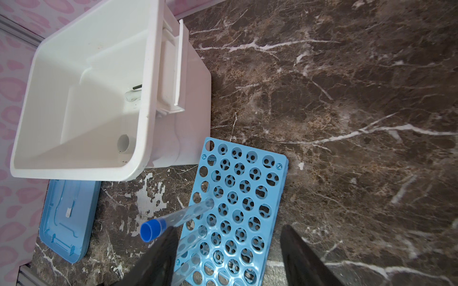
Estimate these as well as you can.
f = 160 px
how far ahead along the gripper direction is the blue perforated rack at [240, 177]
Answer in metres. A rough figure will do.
Close to 0.12 metres.
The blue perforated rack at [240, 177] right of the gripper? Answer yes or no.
yes
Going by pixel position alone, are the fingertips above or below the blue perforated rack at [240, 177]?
The fingertips appear below the blue perforated rack at [240, 177] in the 2D image.
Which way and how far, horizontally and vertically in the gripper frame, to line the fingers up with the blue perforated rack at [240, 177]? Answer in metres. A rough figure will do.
You'd move 0.02 metres to the right and 0.05 metres down.
